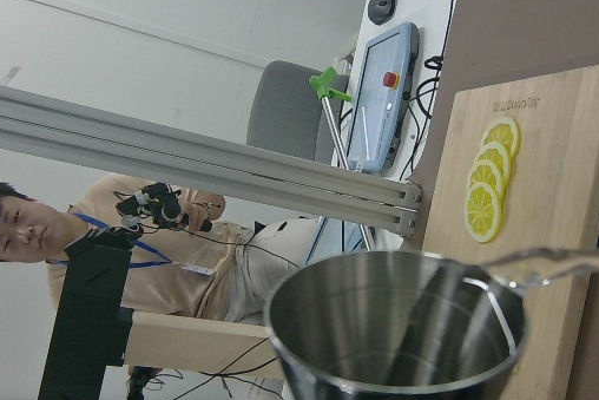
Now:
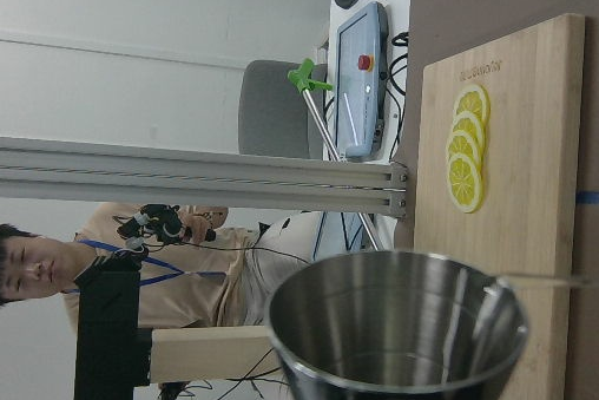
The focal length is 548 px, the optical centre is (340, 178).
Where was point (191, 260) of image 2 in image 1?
[182, 249]
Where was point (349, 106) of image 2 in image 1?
[366, 121]
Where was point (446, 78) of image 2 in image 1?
[478, 107]
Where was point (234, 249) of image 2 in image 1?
[226, 243]
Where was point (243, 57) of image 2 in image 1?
[264, 55]
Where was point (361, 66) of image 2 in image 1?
[386, 83]
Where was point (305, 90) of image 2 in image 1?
[325, 97]
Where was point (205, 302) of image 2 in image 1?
[188, 294]
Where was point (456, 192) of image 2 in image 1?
[473, 221]
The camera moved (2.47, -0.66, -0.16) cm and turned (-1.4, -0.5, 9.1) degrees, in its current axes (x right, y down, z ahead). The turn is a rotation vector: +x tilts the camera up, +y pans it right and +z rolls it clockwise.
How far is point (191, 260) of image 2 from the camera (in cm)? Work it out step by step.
Match in image 1: (182, 249)
Lens distortion: small
Corrected for the turn = (182, 249) rotated by (1.4, 0.5, -9.1) degrees = (200, 259)
Disparity in x = 200 - 191 = 9 px, too small to triangulate
Estimated depth: about 168.4 cm
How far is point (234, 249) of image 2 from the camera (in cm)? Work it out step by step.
Match in image 1: (226, 243)
Lens distortion: small
Corrected for the turn = (226, 243) rotated by (1.4, 0.5, -9.1) degrees = (242, 246)
Disparity in x = 242 - 234 = 8 px, too small to triangulate
Estimated depth: about 170.6 cm
